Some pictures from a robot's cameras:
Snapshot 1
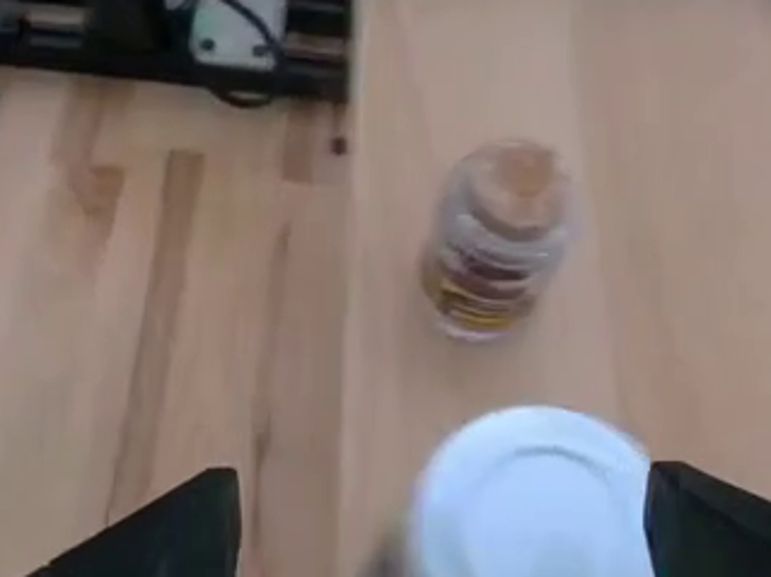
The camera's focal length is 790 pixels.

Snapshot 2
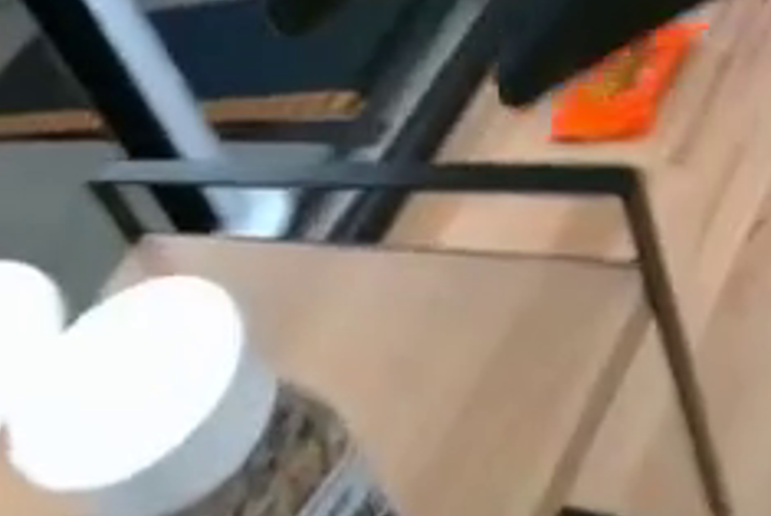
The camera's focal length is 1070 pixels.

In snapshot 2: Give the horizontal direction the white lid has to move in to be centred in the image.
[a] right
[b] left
a
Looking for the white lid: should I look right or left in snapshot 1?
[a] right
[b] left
a
